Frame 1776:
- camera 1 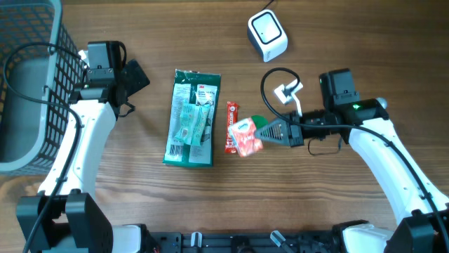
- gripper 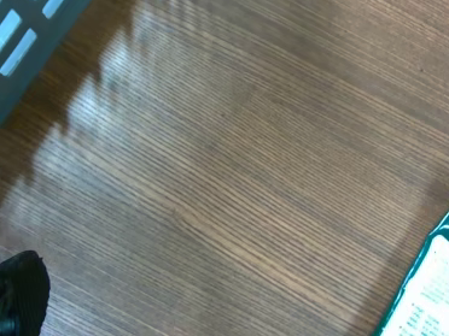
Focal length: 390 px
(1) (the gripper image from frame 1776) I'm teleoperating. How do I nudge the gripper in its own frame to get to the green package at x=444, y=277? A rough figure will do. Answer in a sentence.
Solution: Head 119 mm right, 112 mm down and 106 mm forward.
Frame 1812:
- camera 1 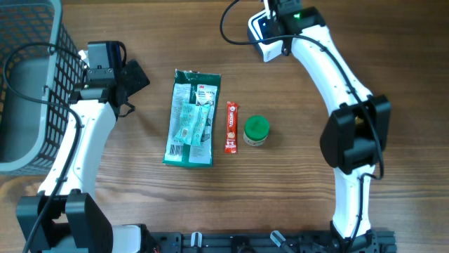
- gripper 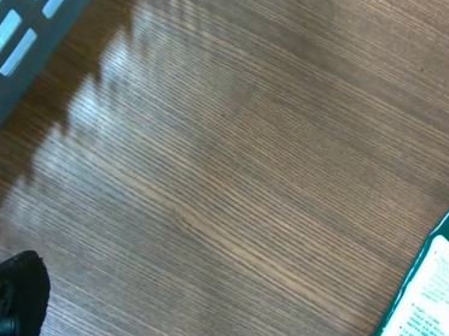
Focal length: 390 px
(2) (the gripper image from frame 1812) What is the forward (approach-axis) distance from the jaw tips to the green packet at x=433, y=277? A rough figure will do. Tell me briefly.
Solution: About 105 mm along the axis.
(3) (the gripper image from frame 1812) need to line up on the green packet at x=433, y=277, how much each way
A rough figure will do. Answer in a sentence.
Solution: Move 111 mm right and 112 mm down to align with the green packet at x=433, y=277.
